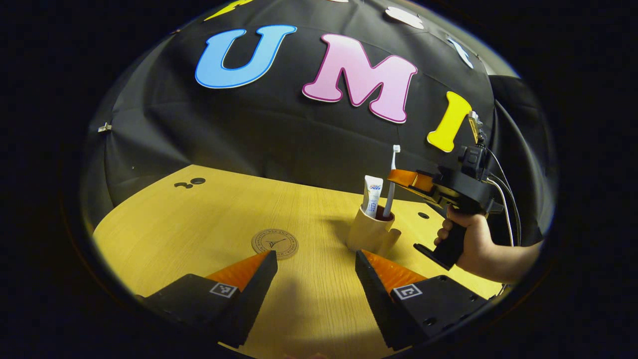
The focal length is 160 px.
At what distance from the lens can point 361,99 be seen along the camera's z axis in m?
0.42

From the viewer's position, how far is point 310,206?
44.7 cm

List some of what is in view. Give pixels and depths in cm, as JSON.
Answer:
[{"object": "cup", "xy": [368, 233], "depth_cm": 27.4}, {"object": "desktop", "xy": [199, 224], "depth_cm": 25.1}, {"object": "round coaster", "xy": [274, 243], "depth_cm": 27.3}, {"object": "toothpaste", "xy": [371, 196], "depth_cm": 29.4}]

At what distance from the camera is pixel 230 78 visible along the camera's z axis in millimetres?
329

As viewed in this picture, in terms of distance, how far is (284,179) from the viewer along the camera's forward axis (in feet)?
1.88

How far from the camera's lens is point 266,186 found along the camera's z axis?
509 mm

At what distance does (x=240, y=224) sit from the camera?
0.30 meters

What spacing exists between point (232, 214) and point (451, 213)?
0.42 meters

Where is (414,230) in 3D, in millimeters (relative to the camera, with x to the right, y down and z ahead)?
(320, 179, 439)

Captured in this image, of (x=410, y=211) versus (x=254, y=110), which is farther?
(x=410, y=211)

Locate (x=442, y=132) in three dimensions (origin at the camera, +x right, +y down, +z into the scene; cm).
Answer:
(51.6, -23.7, 48.3)

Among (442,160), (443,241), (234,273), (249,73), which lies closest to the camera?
(234,273)

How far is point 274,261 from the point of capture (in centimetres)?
13.8

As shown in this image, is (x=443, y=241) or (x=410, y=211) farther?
(x=410, y=211)

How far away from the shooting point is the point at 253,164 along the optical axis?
0.53 metres

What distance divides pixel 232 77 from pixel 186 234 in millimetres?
491

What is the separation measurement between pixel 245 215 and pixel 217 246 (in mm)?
124

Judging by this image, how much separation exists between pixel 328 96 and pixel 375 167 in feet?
1.07
